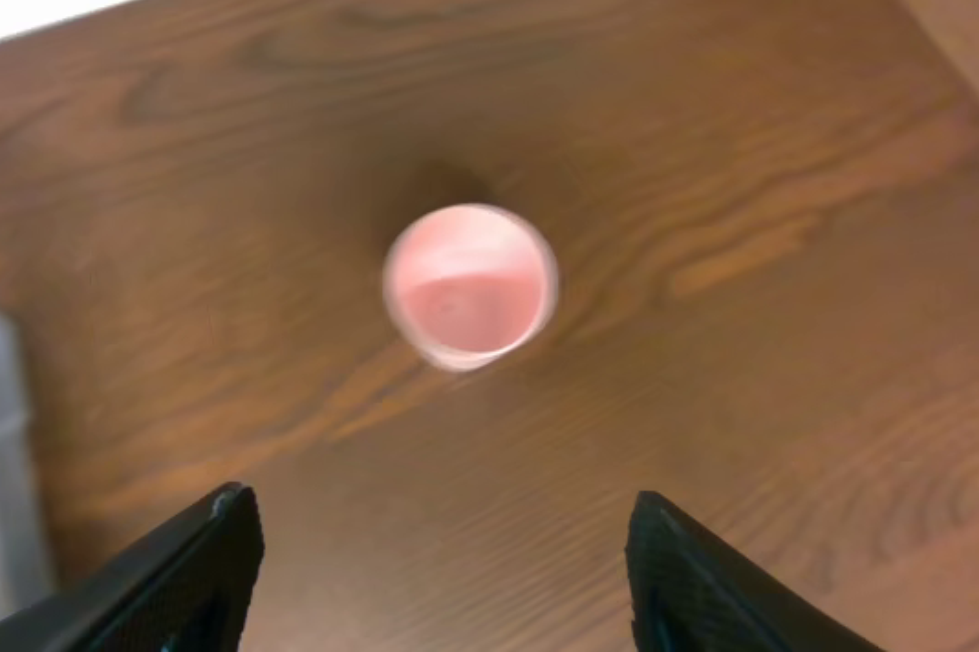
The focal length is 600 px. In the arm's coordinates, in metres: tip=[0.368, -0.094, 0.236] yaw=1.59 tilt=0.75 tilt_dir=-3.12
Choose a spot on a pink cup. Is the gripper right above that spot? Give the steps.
Pink cup: at (471, 273)
Spot straight below the gripper: (440, 524)
Gap right in the image ~ 0.019 m
Gap up in the image ~ 0.140 m
Image right, in the arm's axes = (cos(yaw), sin(yaw)) = (cos(1.59), sin(1.59)) = (-0.019, 1.000)
Image up, in the arm's axes = (-sin(yaw), cos(yaw)) = (-1.000, -0.019)
Move = gap right * image right + gap up * image up = 0.019 * (-0.019, 1.000) + 0.140 * (-1.000, -0.019) = (-0.140, 0.016) m
Goal = tip + move = (0.368, -0.094) + (-0.140, 0.016) = (0.228, -0.078) m
Distance to move = sqrt((-0.140)**2 + 0.016**2) = 0.141 m
Lined up (within 0.02 m)? 0.141 >= 0.02, so no
